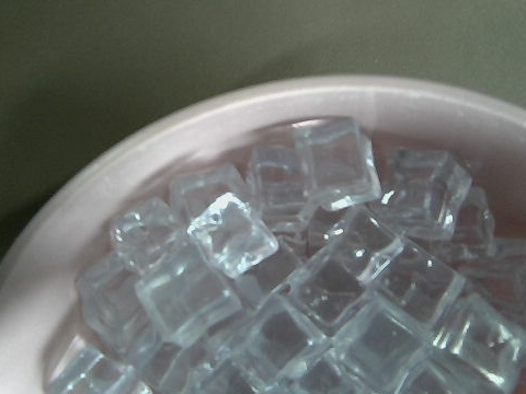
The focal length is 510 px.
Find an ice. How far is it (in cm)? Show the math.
Position in the image: (335, 152)
Edges: (327, 122), (348, 205)
Size in pixels = √((348 − 327)² + (205 − 122)²) = 86 px
Actual size ≈ 2.7 cm
Depth = focal length × actual size ÷ size in pixels = 510 × 2.7 ÷ 86 = 16.0 cm
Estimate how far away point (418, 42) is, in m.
0.206
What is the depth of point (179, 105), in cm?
21.3
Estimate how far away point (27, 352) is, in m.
0.155
